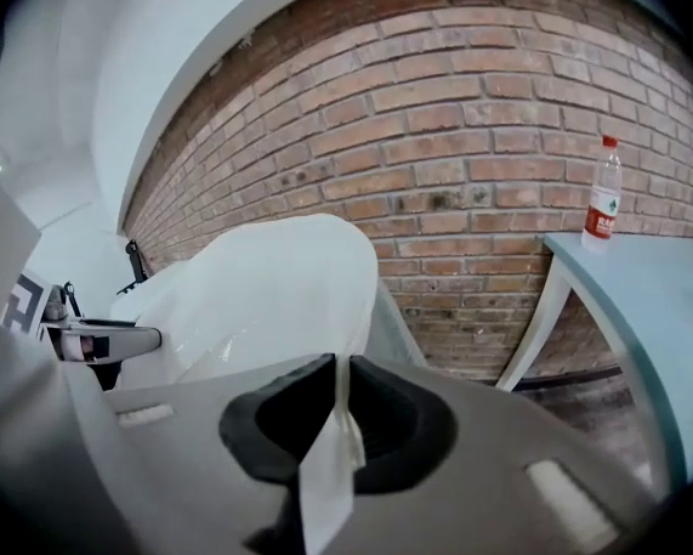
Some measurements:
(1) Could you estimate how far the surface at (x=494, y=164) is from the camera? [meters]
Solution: Around 0.290 meters.
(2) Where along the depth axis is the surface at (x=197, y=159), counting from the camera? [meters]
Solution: 0.531 meters from the camera.
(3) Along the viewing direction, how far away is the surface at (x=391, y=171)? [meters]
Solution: 0.378 meters from the camera.
